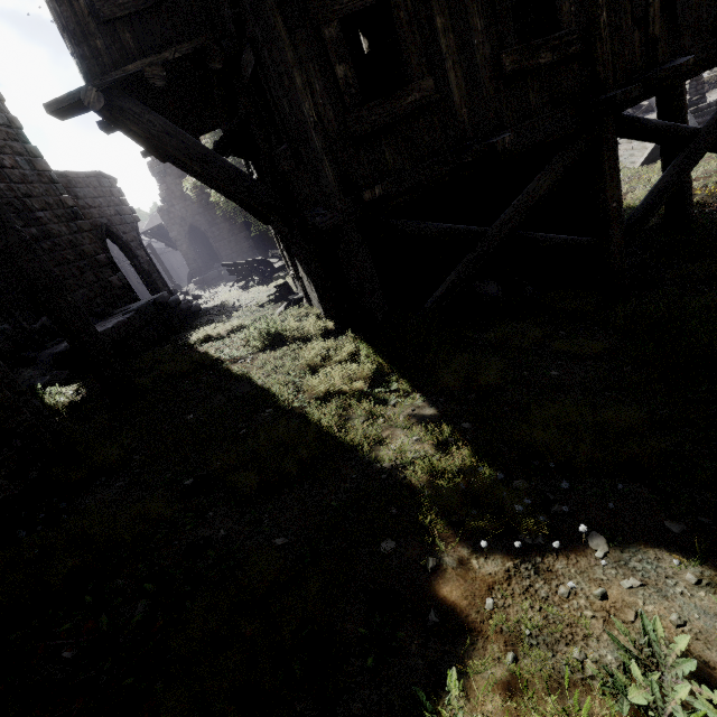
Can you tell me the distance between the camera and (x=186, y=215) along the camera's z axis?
97.5 ft

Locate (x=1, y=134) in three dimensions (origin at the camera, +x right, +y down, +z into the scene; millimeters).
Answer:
(-10770, -6746, 10820)

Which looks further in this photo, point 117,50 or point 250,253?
point 250,253

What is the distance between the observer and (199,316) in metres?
13.4

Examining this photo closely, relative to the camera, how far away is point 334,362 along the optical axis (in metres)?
5.26

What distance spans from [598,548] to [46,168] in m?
17.1

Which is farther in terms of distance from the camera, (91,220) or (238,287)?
(238,287)

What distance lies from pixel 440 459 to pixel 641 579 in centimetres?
139

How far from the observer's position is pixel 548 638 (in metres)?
1.73

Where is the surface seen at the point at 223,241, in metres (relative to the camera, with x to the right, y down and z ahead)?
(-11.63, -10.09, 30.89)

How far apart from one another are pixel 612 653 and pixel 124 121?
836cm

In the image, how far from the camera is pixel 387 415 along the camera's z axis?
4129 millimetres

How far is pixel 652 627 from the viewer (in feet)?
5.32

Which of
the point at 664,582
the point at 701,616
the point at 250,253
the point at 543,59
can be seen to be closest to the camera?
the point at 701,616

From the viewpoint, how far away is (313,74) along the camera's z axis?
441cm

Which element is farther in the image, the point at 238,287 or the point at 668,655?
the point at 238,287

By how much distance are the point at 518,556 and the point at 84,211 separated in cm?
1904

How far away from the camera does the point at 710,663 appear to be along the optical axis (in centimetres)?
153

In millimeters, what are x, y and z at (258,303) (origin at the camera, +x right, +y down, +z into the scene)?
(-3592, -1987, 12844)

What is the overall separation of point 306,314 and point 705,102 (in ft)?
65.9

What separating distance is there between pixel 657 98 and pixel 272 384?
11.4 meters

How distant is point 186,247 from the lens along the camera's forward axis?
30672 millimetres

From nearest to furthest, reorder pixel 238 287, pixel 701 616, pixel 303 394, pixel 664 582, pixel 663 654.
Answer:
pixel 663 654 → pixel 701 616 → pixel 664 582 → pixel 303 394 → pixel 238 287
